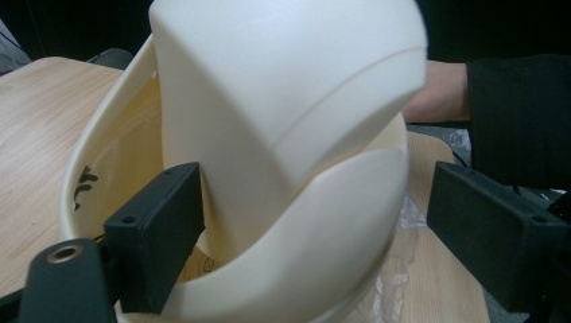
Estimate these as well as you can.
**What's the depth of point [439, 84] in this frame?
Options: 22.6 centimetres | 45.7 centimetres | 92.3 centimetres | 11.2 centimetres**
22.6 centimetres

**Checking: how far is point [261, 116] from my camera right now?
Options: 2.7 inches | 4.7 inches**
2.7 inches

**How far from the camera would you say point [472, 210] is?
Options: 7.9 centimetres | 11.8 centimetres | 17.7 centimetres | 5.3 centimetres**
7.9 centimetres

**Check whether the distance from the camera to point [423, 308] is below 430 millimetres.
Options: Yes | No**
Yes

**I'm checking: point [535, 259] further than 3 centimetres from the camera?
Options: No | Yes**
Yes

